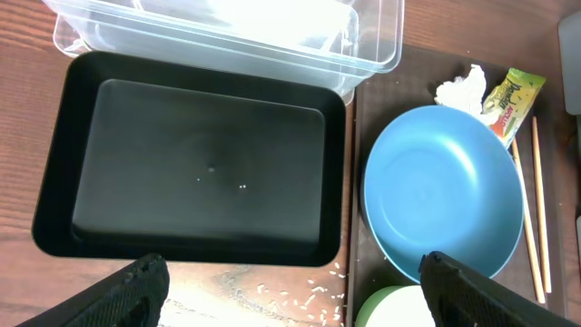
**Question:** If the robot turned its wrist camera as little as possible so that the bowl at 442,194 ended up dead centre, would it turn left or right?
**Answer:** right

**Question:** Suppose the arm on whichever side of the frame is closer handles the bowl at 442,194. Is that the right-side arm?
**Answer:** yes

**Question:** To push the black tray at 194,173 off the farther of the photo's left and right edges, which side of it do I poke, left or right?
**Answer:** left

